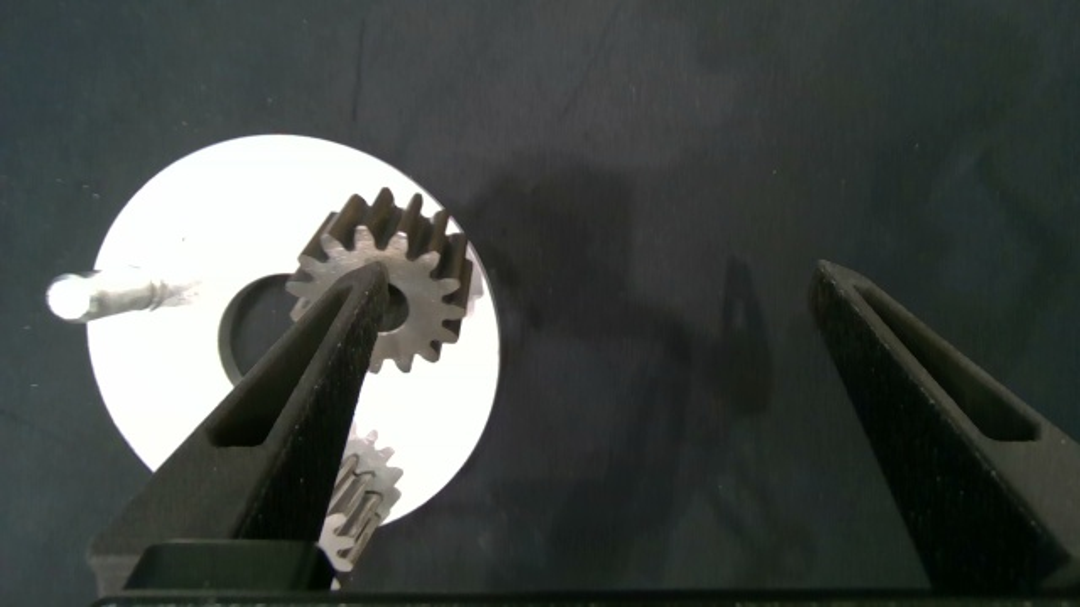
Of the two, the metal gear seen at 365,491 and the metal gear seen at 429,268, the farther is the metal gear seen at 365,491.
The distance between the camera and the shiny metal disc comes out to 17.9 cm.
